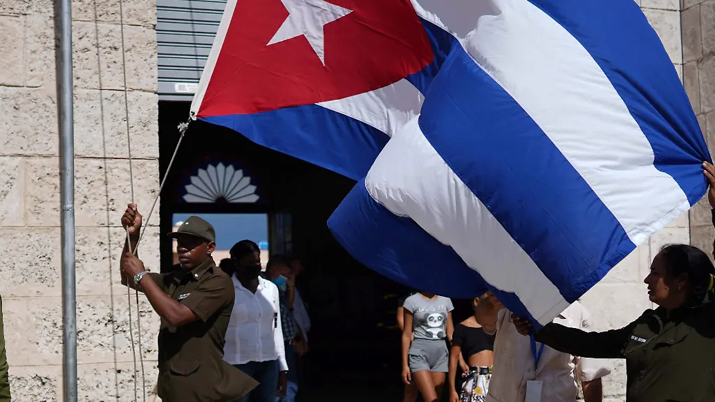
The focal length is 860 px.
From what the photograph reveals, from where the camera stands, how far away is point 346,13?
14.4ft

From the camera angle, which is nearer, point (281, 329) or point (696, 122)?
point (696, 122)

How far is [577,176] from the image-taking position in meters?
3.56

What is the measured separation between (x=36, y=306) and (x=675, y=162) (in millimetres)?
4119

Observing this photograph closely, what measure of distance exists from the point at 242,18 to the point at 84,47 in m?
2.02

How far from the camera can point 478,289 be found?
395 cm

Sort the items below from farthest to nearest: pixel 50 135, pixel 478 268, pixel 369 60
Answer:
pixel 50 135, pixel 369 60, pixel 478 268

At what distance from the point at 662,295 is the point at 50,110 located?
413 cm

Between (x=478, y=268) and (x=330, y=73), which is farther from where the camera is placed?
(x=330, y=73)

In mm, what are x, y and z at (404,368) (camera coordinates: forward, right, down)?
(7680, 426, 1510)

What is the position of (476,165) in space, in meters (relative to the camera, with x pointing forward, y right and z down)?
(3.68, 0.50, -0.15)

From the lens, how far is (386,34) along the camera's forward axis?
14.4ft

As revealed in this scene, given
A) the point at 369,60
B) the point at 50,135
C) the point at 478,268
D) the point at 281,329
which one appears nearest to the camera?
the point at 478,268

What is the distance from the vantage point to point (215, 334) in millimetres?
4823

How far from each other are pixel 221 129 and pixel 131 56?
23.4 feet

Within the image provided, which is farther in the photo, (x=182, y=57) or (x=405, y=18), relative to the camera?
(x=182, y=57)

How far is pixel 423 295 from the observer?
7.83 meters

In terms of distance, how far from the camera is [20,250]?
5.68m

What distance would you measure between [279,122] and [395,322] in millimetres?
9674

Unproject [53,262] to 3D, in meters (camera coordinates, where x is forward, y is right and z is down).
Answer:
(5.75, -2.05, 0.42)

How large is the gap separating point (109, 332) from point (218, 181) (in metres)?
7.08

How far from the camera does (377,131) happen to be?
4.36 meters

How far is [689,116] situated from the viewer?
3780mm
